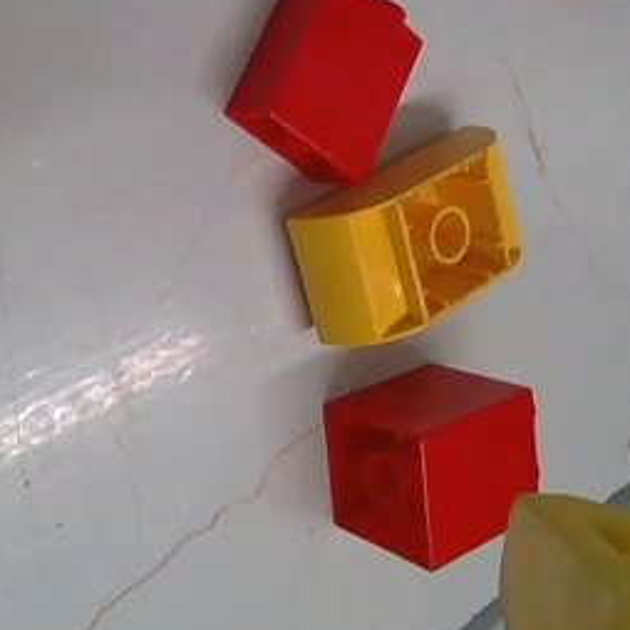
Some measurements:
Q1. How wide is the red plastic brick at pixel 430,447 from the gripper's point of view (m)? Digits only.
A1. 0.049

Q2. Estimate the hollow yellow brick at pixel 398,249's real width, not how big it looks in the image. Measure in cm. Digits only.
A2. 3.5

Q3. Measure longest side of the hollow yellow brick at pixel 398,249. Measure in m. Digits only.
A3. 0.054

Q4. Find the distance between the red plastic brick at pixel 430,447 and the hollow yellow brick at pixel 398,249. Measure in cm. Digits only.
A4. 4.3

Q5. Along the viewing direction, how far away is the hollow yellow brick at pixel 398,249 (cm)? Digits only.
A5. 21.6

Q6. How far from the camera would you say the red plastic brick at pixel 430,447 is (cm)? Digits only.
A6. 21.0

